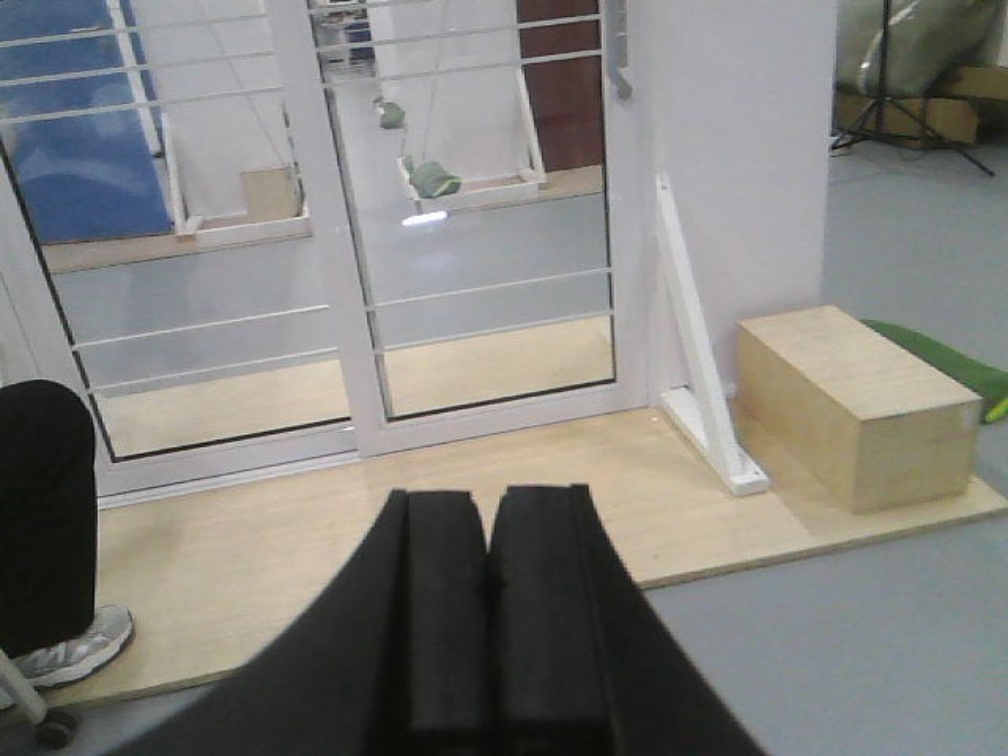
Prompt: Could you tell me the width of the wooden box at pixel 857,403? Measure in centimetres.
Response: 32.2 centimetres.

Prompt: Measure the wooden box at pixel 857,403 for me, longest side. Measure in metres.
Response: 0.555 metres.

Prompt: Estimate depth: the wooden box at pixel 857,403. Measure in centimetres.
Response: 144.1 centimetres.

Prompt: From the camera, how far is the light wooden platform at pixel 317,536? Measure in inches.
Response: 63.4 inches.

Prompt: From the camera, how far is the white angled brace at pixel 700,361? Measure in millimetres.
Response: 1663 millimetres.

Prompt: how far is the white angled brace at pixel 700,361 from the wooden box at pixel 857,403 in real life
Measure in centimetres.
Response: 32.5 centimetres.

